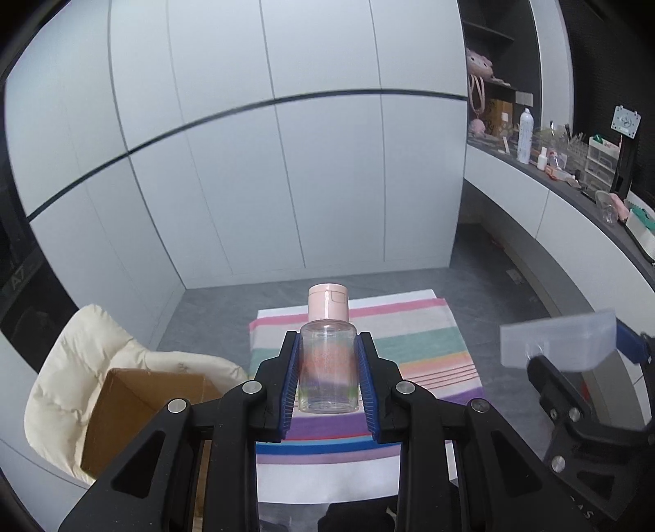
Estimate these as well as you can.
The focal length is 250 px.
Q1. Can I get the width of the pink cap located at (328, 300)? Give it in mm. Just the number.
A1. 19

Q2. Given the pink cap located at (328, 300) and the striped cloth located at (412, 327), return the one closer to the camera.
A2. pink cap

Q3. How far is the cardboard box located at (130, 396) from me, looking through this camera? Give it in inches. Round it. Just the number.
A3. 17

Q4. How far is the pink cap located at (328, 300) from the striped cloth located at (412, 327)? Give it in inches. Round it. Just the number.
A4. 23

